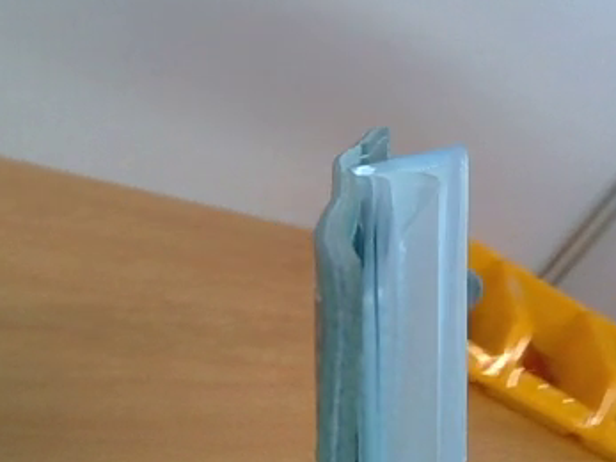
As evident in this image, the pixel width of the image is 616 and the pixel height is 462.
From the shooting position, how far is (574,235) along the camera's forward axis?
95.0cm

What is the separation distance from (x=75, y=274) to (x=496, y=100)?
47.2 centimetres

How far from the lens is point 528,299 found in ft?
2.54

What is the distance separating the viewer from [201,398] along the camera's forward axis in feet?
1.55

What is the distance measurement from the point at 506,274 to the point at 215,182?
0.32 m

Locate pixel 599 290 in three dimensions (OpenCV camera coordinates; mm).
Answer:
(399, 81, 921)

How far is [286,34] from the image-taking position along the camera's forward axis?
61.6 centimetres

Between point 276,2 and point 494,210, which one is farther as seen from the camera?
point 494,210

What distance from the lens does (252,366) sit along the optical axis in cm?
52.6

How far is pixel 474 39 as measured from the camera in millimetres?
690

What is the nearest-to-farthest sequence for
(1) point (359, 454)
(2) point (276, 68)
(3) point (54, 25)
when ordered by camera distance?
(1) point (359, 454), (3) point (54, 25), (2) point (276, 68)

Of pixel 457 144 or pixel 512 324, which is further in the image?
pixel 457 144

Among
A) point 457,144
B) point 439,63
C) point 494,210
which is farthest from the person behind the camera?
point 494,210

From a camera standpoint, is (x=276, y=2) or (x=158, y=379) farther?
(x=276, y=2)

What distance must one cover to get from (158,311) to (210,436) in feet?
0.38

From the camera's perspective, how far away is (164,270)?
1.873 feet

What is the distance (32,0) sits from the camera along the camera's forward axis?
0.53 metres

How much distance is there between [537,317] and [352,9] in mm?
400

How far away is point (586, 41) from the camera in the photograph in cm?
74.4

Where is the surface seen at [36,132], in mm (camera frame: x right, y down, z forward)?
(-220, -79, 589)

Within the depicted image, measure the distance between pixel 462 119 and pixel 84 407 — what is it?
0.50 metres

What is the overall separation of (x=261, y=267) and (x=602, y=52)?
1.471ft

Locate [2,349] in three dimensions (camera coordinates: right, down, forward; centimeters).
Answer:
(-18.3, 7.2, 42.5)
